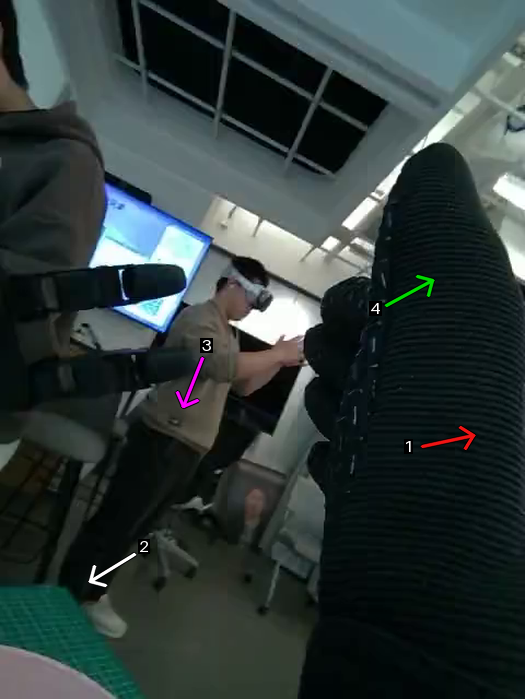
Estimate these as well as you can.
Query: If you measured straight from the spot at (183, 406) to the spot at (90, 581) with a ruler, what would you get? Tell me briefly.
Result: 0.6 m or so.
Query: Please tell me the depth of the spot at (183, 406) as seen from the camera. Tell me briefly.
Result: 1.3 m.
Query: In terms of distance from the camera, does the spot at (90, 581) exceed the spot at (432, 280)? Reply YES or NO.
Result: YES
